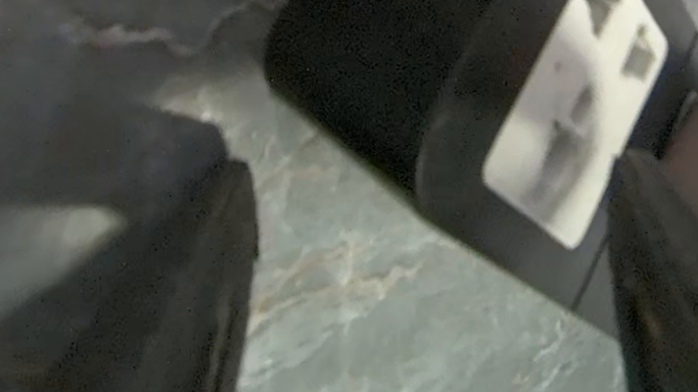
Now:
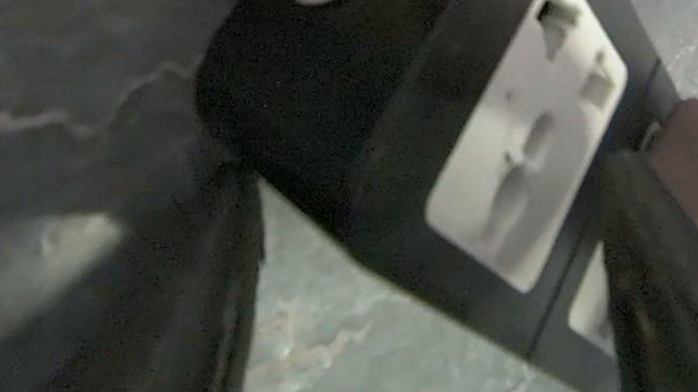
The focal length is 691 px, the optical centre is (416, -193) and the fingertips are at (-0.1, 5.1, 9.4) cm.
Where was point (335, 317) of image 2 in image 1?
[389, 253]
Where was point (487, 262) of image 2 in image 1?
[538, 220]
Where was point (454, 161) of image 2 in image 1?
[507, 128]
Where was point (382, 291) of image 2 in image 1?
[432, 235]
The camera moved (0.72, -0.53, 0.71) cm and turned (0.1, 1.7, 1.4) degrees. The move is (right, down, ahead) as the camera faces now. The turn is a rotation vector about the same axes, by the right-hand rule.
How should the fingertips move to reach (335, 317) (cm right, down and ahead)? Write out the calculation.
Match in image 1: (389, 253)
Lens distortion: small
With the camera's turn undone = (389, 253) rotated by (-0.1, -1.7, -1.4) degrees = (379, 256)
Disparity in y = 256 - 317 = -61 px
Pixels from centre = 256 - (-193) = 449 px
Depth = (focal length * move down - pixels from centre * move ahead) / disparity = (691 * (-0.53) - 449 * 0.71) / (-61) = (-366.23 - 318.79) / (-61) = -685.02 / (-61) = 11.2 cm
Right of the camera ~ -1.3 cm
Down from the camera ~ 7.8 cm
Offset = (right, down, depth) - fingertips = (-1.3, 7.8, 11.2) - (-0.1, 5.1, 9.4) = (-1.2, 2.7, 1.8) cm
Between the fingers? no
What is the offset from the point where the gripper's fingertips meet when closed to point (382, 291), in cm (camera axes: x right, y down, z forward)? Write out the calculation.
Match in image 1: (432, 235)
Lens distortion: small
With the camera's turn undone = (432, 235) rotated by (-0.1, -1.7, -1.4) degrees = (422, 236)
Disparity in y = 236 - 291 = -55 px
Pixels from centre = 236 - (-193) = 429 px
Depth = (focal length * move down - pixels from centre * move ahead) / disparity = (691 * (-0.53) - 429 * 0.71) / (-55) = (-366.23 - 304.59) / (-55) = -670.82 / (-55) = 12.2 cm
Right of the camera ~ -0.6 cm
Down from the camera ~ 8.0 cm
Offset = (right, down, depth) - fingertips = (-0.6, 8.0, 12.2) - (-0.1, 5.1, 9.4) = (-0.5, 2.9, 2.8) cm
Between the fingers? no
